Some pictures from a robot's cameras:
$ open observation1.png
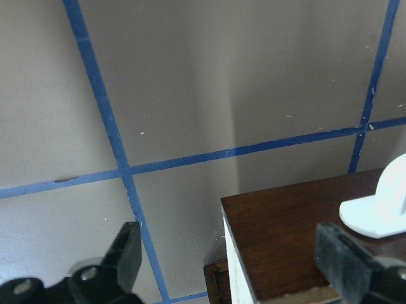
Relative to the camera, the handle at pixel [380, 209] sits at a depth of seventeen centimetres.
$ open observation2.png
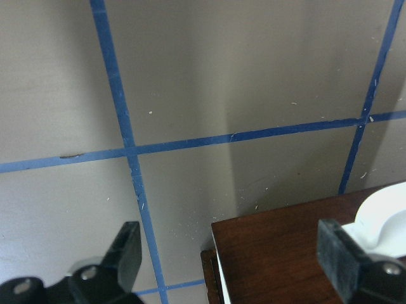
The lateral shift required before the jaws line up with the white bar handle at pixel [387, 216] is eleven centimetres right.
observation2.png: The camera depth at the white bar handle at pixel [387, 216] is twenty centimetres.
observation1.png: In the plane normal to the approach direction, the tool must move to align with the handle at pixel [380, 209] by nine centimetres right and zero centimetres up.
